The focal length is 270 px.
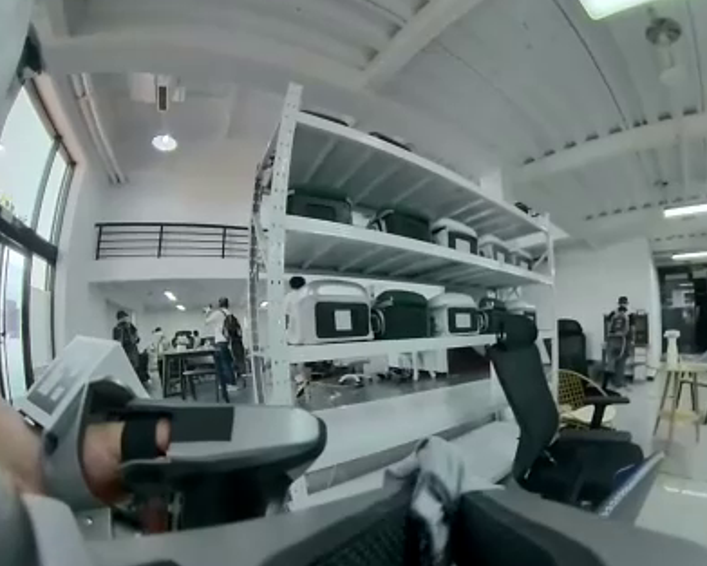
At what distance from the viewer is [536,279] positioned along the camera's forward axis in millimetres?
1656

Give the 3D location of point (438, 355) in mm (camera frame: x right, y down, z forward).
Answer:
(1430, 1229, 4425)

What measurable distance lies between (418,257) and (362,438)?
88.3cm

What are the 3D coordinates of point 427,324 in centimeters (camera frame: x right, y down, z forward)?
(38.1, 21.2, 138.7)

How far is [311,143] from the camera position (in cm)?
120.7

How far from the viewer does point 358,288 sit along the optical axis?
4.073ft

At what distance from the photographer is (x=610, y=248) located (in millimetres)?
3747

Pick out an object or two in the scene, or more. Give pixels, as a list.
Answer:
- small grey-white cloth [436,498]

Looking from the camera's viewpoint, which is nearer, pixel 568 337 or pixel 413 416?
pixel 413 416

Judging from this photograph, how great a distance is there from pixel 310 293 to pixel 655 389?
196.57 inches

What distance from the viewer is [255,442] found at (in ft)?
0.43

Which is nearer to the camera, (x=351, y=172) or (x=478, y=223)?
(x=351, y=172)

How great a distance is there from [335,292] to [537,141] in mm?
2681

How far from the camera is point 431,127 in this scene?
2.38 meters

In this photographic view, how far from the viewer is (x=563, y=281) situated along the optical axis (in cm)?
453.2

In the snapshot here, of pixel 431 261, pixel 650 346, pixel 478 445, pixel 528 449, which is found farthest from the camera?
pixel 650 346

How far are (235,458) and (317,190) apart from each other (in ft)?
3.88

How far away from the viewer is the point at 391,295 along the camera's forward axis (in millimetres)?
1316
